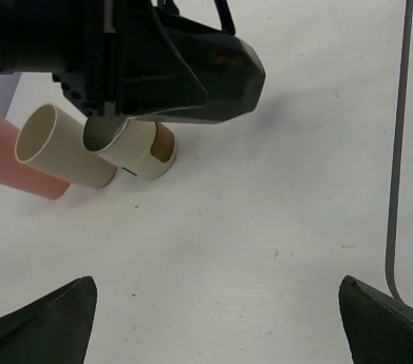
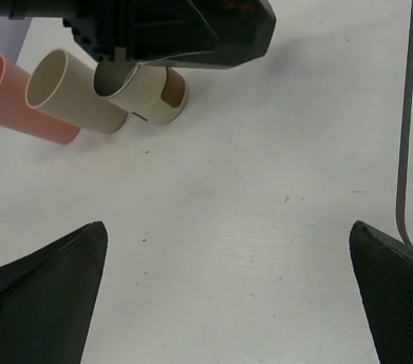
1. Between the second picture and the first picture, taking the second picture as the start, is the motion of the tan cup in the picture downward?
yes
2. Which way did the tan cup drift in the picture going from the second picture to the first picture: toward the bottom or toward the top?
toward the bottom
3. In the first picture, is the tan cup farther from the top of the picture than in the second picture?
yes
